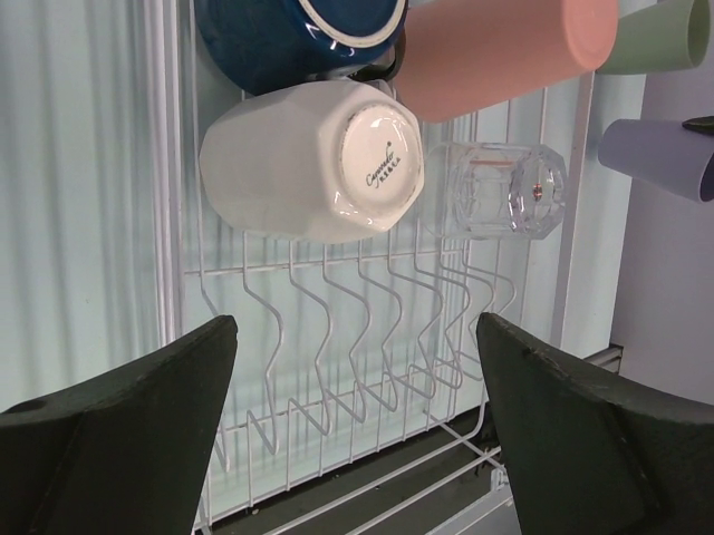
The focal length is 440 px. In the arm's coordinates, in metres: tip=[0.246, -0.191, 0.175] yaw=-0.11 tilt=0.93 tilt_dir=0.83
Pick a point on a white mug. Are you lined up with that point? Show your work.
White mug: pixel (301, 156)
Going straight down, the gripper lands at: (198, 264)
Error right in the picture ≈ 0.009 m
Error up in the picture ≈ 0.058 m
Picture right, in the arm's axes = (cos(yaw), sin(yaw)) = (cos(-0.11), sin(-0.11)) = (0.994, -0.110)
Picture up, in the arm's axes = (-sin(yaw), cos(yaw)) = (0.110, 0.994)
Move = error right × picture right + error up × picture up = 0.009 × (0.994, -0.110) + 0.058 × (0.110, 0.994) = (0.015, 0.057) m
New position = tip + move = (0.246, -0.191) + (0.015, 0.057) = (0.261, -0.134) m
Length of the move = √(0.015² + 0.057²) = 0.059 m
Lined up (within 0.02 m)? 0.059 ≥ 0.02, so no
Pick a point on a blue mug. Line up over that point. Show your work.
Blue mug: pixel (279, 39)
Going straight down, the gripper lands at: (198, 264)
Error right in the picture ≈ 0.020 m
Error up in the picture ≈ 0.115 m
Picture right, in the arm's axes = (cos(yaw), sin(yaw)) = (cos(-0.11), sin(-0.11)) = (0.994, -0.110)
Picture up, in the arm's axes = (-sin(yaw), cos(yaw)) = (0.110, 0.994)
Move = error right × picture right + error up × picture up = 0.020 × (0.994, -0.110) + 0.115 × (0.110, 0.994) = (0.033, 0.112) m
New position = tip + move = (0.246, -0.191) + (0.033, 0.112) = (0.279, -0.079) m
Length of the move = √(0.033² + 0.112²) = 0.117 m
Already lined up (within 0.02 m)? 0.117 ≥ 0.02, so no
